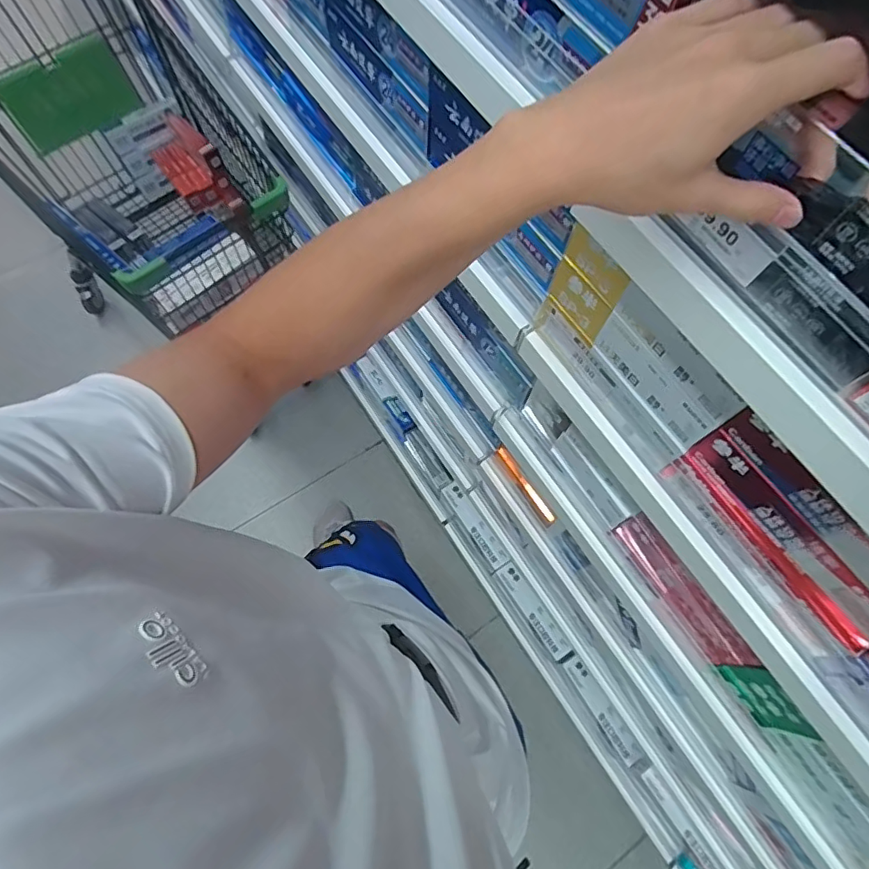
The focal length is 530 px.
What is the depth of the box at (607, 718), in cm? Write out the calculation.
Endpoints: (567, 658), (637, 763)
True span ≈ 26.5 cm
Span in pixels = sqrt((637 - 567)^2 + (763 - 658)^2) = 126 px
Depth = focal length * true span / span in pixels = 530 * 26.5 / 126 = 111.5 cm
